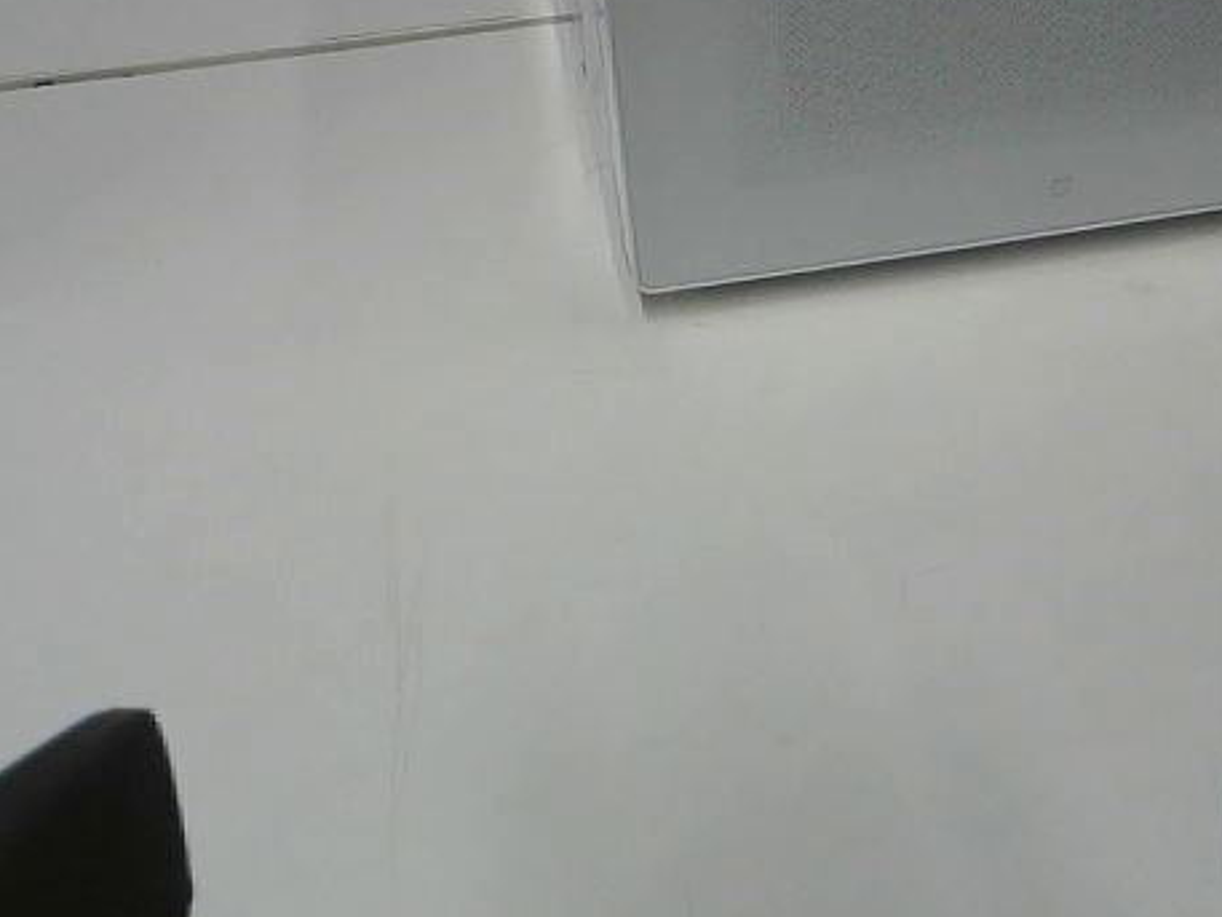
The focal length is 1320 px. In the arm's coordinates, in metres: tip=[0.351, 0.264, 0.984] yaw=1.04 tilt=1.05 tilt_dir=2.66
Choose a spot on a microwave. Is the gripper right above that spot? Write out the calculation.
Microwave: at (843, 68)
Spot straight below the gripper: below the picture
Error right in the picture ≈ 0.036 m
Error up in the picture ≈ 0.344 m
Picture right, in the arm's axes = (cos(yaw), sin(yaw)) = (cos(1.04), sin(1.04)) = (0.506, 0.862)
Picture up, in the arm's axes = (-sin(yaw), cos(yaw)) = (-0.862, 0.506)
Move = error right × picture right + error up × picture up = 0.036 × (0.506, 0.862) + 0.344 × (-0.862, 0.506) = (-0.278, 0.205) m
New position = tip + move = (0.351, 0.264) + (-0.278, 0.205) = (0.073, 0.469) m
Length of the move = √((-0.278)² + 0.205²) = 0.345 m
Lined up (within 0.02 m)? 0.345 ≥ 0.02, so no
